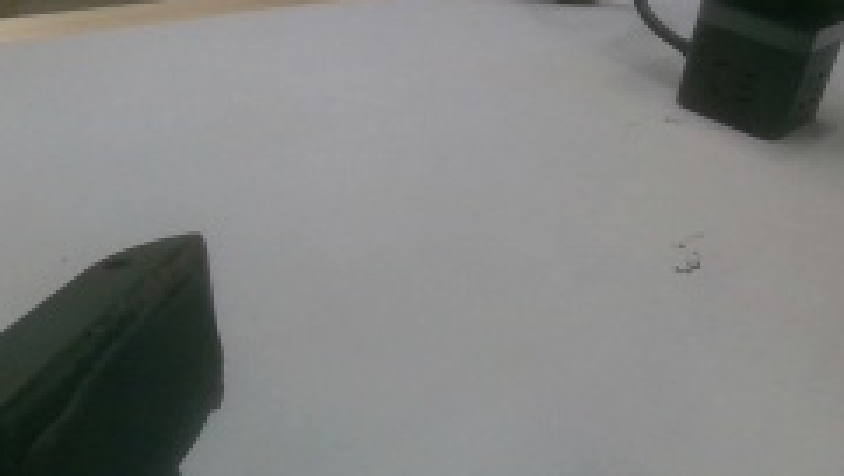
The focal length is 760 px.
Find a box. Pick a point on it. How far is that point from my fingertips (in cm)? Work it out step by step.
Where the fingertips would meet: at (558, 264), depth ≈ 11.4 cm
Box: at (765, 57), depth ≈ 35.5 cm
Forward = object depth - fingertip depth = 35.5 - 11.4 = 24.1 cm
Right of the fingertips ≈ 11.7 cm
Down from the fingertips ≈ -8.1 cm
Total distance = √(forward² + right² + down²) = √(24.1² + 11.7² + (-8.1)²) = 28.0 cm
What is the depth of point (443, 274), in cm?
24.9
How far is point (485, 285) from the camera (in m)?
0.247
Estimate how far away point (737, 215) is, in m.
0.307
